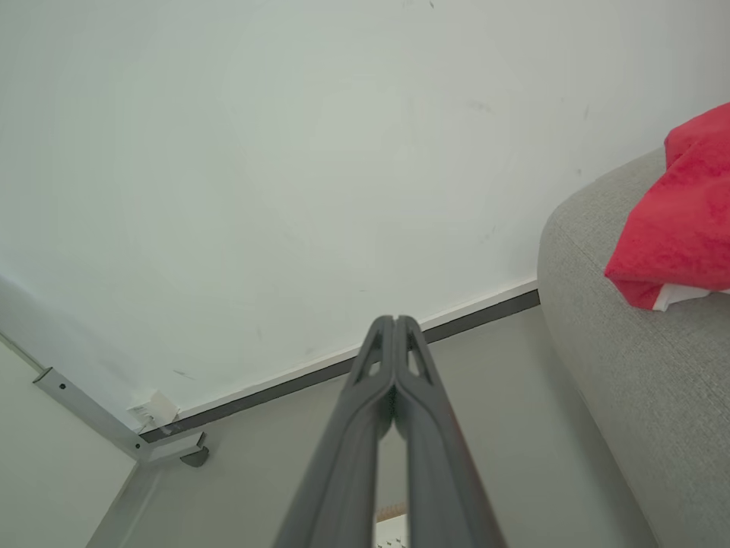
The point at <176, 233>: more than 1000 millimetres from the lens or not?

No

400 millimetres: is the point at <664, 214> farther than that from the camera?

No

Estimate the real-world distance between the point at <569, 381> and the point at <626, 428>. I need it in millimetres. A rough figure will do.

Approximately 360 millimetres

How far into the scene is the point at <626, 428>, counting from the camera? I need it in millimetres. A rough figure will do.

Approximately 273 millimetres

Compare the depth of the point at <569, 381> and the point at <304, 323>; which is closer to the camera?

The point at <569, 381>

in the picture how much farther away the point at <537, 231> is than the point at <588, 304>
I need it in millimetres. A rough figure will do.

Approximately 381 millimetres

how far between the point at <304, 323> and the point at <588, 304>
I need it in millimetres. A rough figure will do.

Approximately 649 millimetres

